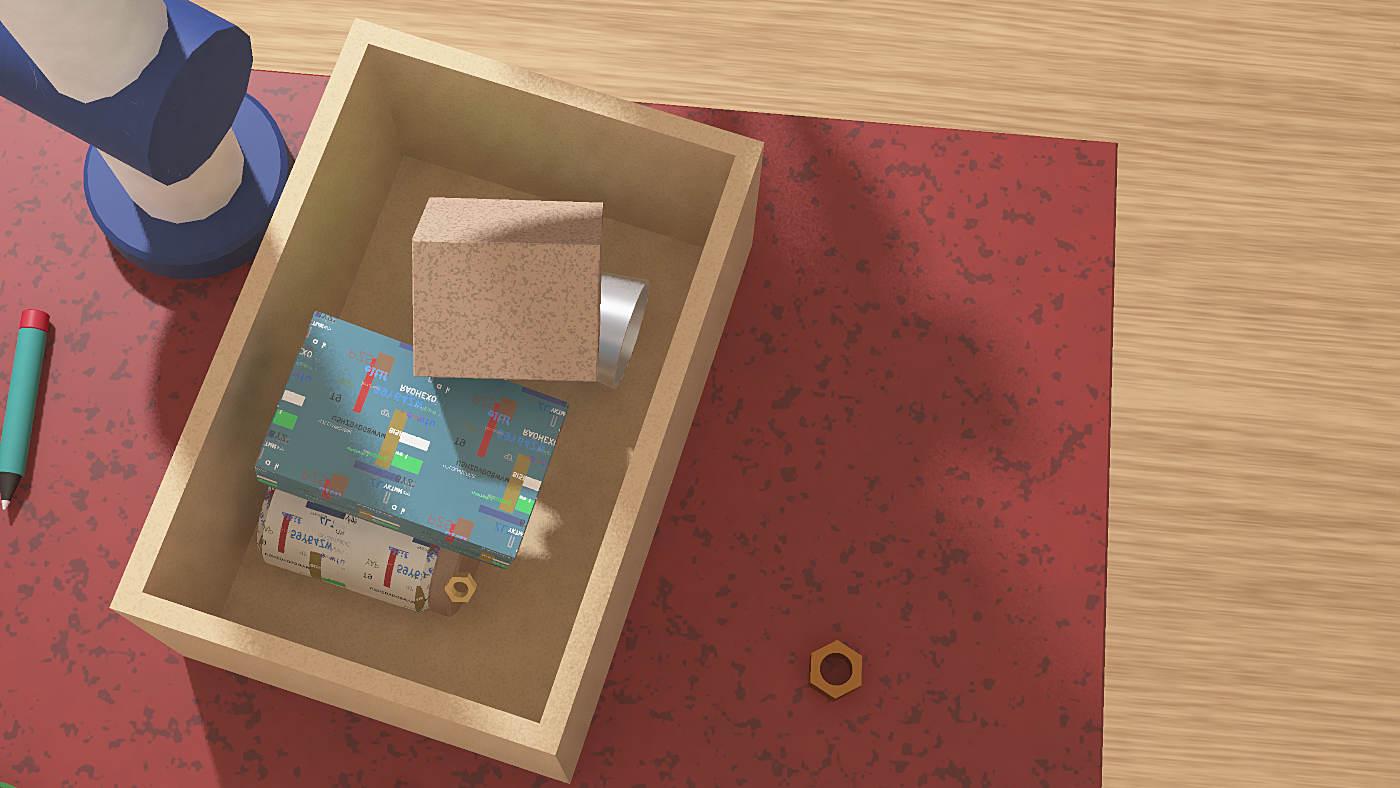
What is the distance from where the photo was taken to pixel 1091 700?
4.041ft

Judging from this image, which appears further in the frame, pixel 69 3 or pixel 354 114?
pixel 354 114

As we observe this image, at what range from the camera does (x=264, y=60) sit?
2353 mm

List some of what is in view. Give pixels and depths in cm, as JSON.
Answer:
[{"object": "box", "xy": [507, 289], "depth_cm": 106.4}]

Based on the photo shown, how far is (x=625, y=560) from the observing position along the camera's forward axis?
3.622 feet

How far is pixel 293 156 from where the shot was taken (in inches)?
52.32

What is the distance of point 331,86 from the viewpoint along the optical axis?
3.802 feet

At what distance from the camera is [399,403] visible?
111.3cm

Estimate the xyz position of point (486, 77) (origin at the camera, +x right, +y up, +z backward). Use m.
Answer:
(-0.128, 0.190, -1.162)

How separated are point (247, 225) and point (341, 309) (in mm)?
82

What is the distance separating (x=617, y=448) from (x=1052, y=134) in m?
1.227

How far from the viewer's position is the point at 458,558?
116.9cm

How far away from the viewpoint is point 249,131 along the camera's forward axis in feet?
4.251

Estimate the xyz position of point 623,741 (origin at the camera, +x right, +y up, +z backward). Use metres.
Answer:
(-0.048, -0.219, -1.219)

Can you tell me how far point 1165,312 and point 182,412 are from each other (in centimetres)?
134.7

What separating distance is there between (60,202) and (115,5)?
1.091 feet

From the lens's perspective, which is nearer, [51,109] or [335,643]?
[51,109]

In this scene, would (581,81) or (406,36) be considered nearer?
(406,36)
